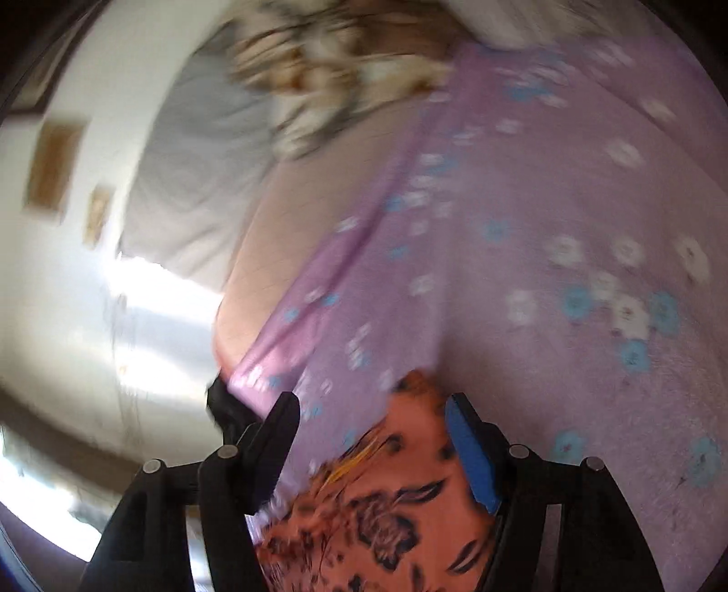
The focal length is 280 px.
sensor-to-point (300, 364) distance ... 0.492 m.
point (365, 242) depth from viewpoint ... 0.388 m.
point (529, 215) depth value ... 0.180 m.
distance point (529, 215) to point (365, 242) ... 0.246 m.
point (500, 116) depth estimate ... 0.225 m.
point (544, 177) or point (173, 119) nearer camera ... Point (544, 177).
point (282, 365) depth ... 0.500 m.
